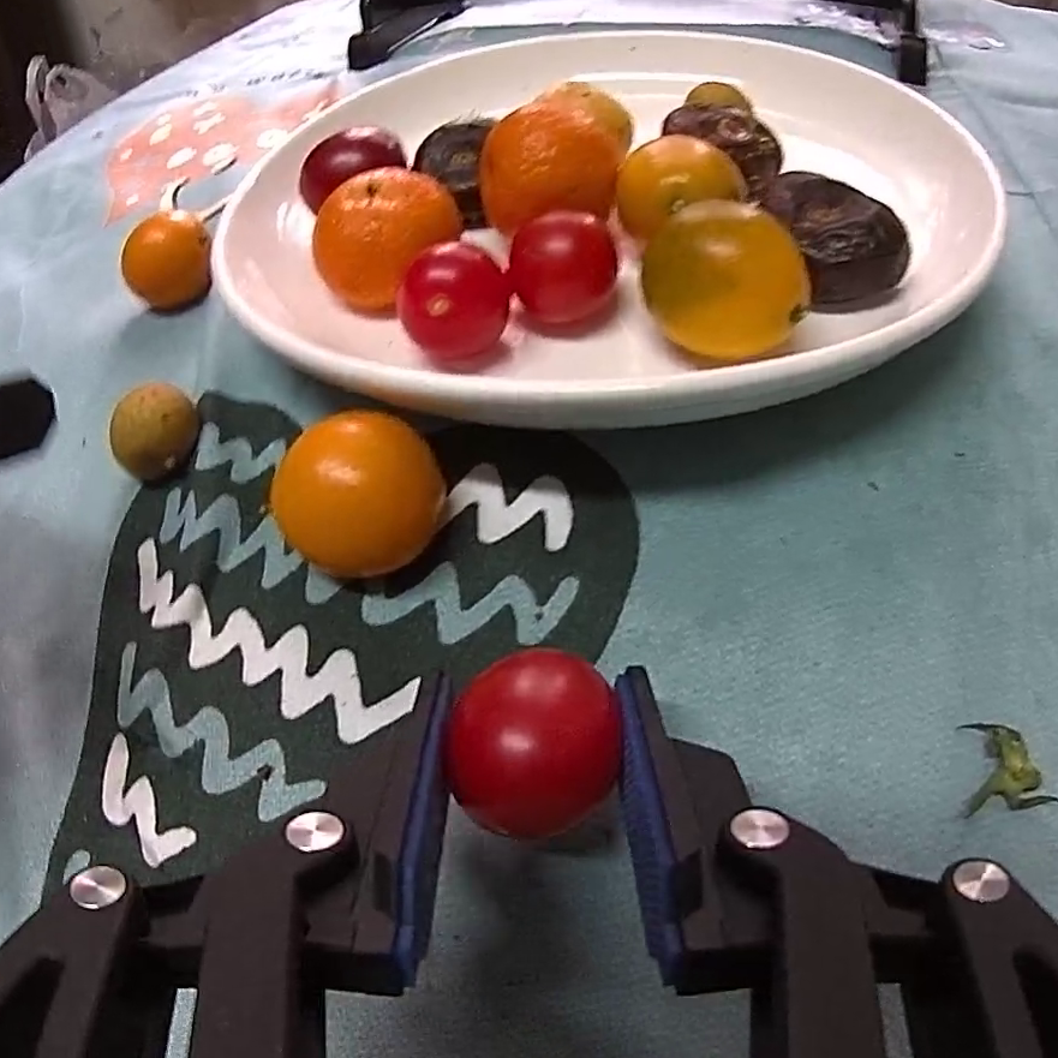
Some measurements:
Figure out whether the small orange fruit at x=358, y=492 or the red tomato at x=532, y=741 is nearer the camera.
red tomato
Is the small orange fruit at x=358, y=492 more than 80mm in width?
no
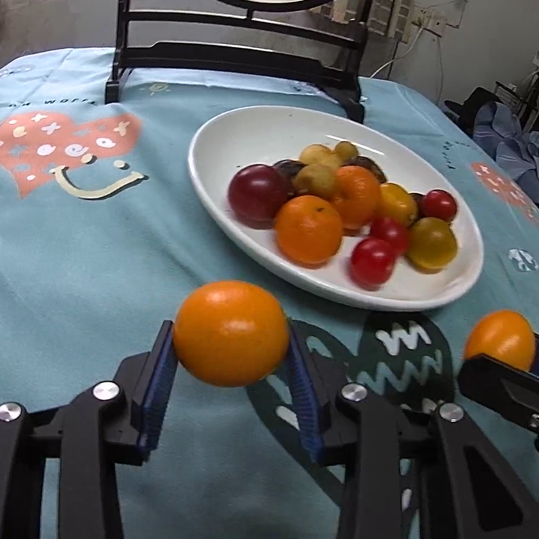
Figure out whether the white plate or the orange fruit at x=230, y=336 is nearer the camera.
orange fruit
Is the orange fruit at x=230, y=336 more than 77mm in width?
no
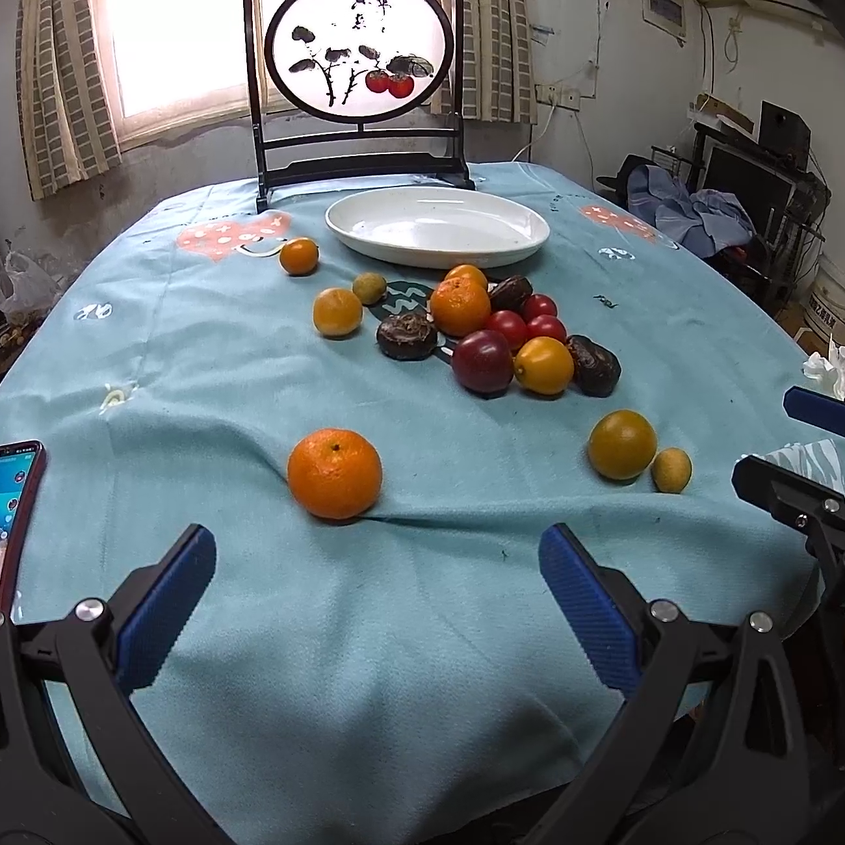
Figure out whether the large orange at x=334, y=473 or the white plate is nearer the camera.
large orange
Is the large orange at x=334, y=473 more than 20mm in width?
yes
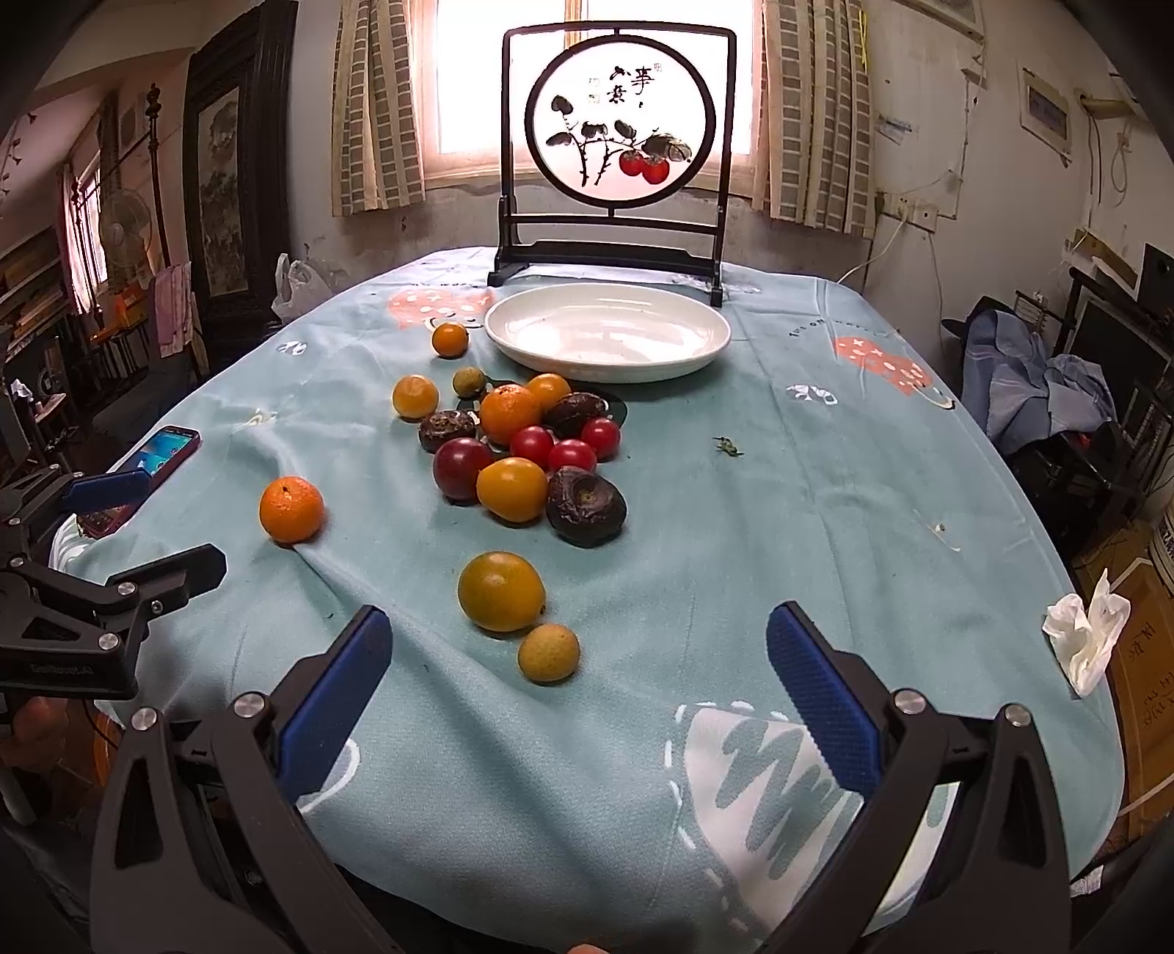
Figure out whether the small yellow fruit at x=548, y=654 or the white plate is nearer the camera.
small yellow fruit
